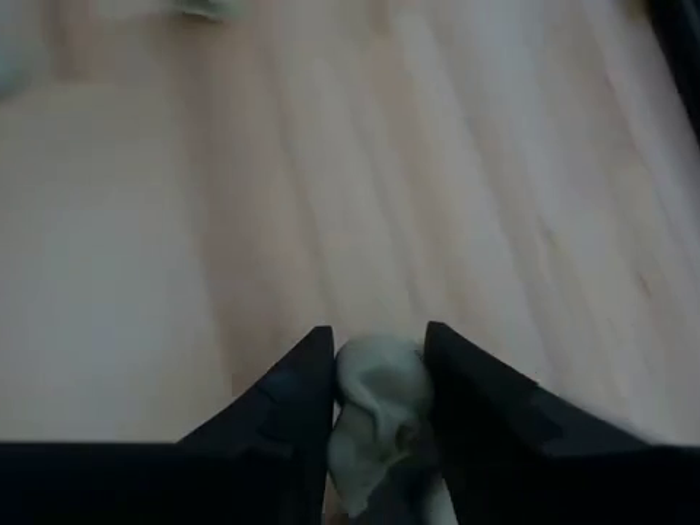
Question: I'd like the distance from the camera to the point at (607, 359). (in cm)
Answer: 23.8

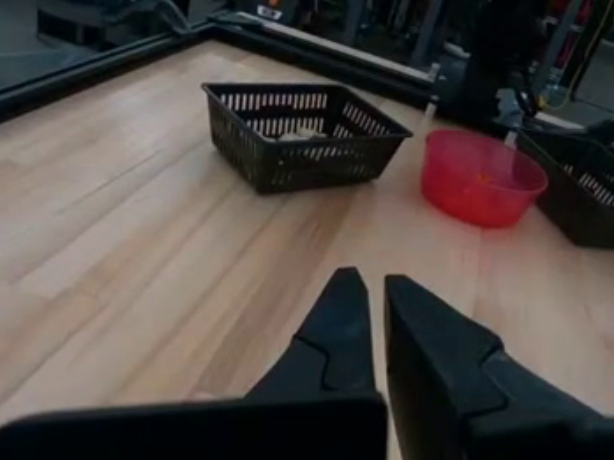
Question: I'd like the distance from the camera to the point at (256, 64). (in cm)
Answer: 71.4

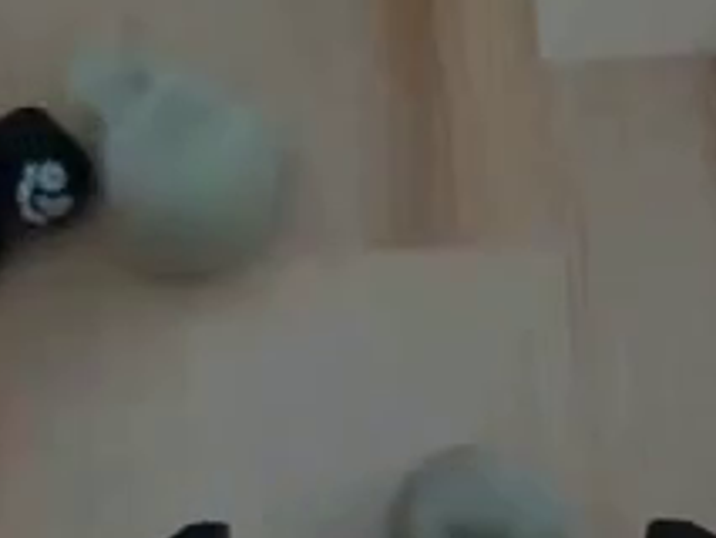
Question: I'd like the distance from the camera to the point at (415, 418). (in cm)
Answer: 13.2

